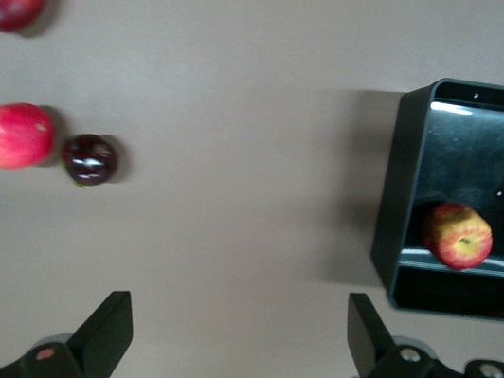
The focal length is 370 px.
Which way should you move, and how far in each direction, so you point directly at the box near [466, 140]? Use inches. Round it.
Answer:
10 right, 3 up
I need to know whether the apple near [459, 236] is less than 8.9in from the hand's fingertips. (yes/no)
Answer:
no
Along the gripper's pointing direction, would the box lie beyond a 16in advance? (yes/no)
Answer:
no
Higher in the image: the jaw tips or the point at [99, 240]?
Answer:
the point at [99, 240]
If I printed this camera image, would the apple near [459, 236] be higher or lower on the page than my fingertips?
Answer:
higher
